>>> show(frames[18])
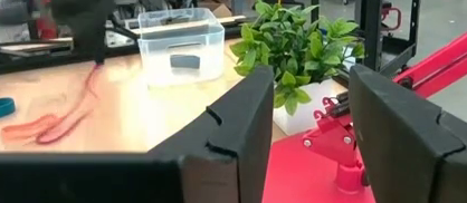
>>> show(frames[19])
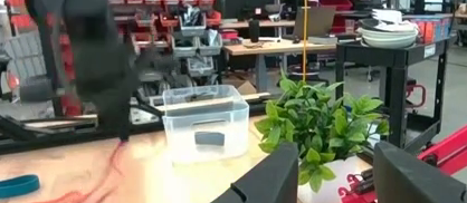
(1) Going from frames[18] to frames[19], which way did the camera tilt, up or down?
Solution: up
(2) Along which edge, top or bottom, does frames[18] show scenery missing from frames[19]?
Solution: bottom
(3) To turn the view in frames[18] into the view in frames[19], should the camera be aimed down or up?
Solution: up
